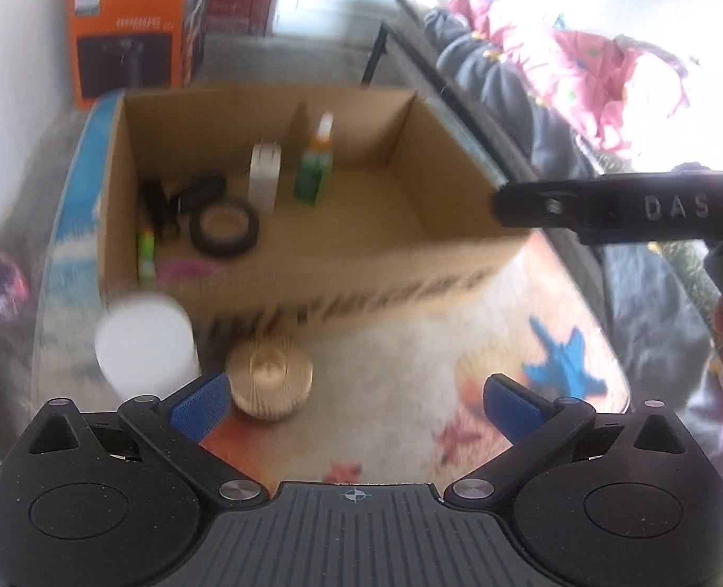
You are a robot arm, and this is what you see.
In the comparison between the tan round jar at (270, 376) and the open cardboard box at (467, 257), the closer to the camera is the tan round jar.
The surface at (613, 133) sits 62.3 centimeters from the camera.
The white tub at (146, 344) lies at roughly 16.3 centimeters from the camera.
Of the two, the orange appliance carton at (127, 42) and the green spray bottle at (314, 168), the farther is the orange appliance carton.
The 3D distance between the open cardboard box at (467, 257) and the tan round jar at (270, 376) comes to 15.6 centimeters.
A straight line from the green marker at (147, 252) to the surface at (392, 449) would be 24.9 centimeters long.
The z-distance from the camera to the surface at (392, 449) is 27.2 centimeters.
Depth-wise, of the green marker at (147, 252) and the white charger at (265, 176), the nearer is the green marker.
